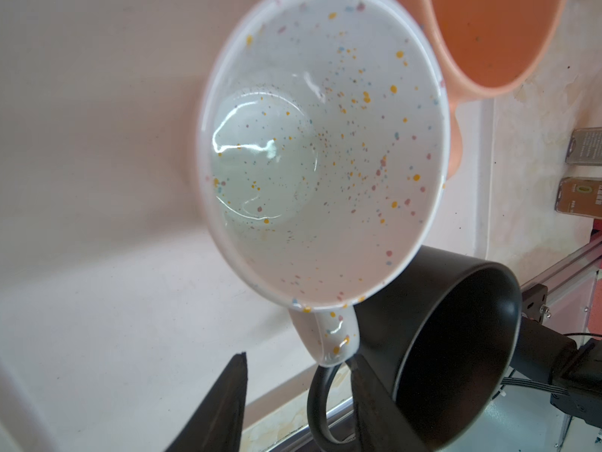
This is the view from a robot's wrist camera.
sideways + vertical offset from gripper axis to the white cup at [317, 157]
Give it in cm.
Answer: right 1.1 cm / up 5.2 cm
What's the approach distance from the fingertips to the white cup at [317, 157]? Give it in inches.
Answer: 3.5 in
